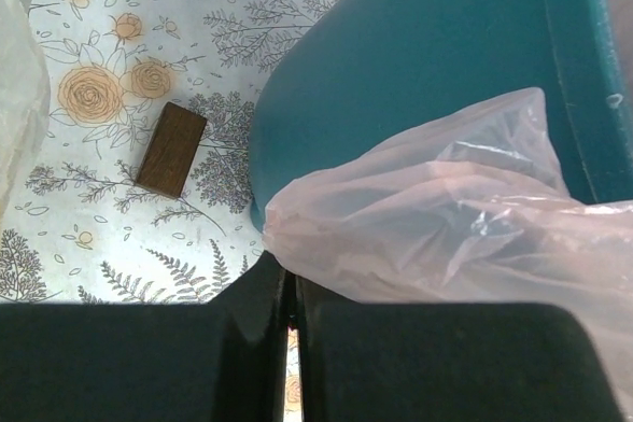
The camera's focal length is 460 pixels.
how far to the wooden block from the fingertips About 18.6 cm
How big is the sideways gap from the hand to the trash bag @ (439,222), and which way? Right 3.3 cm
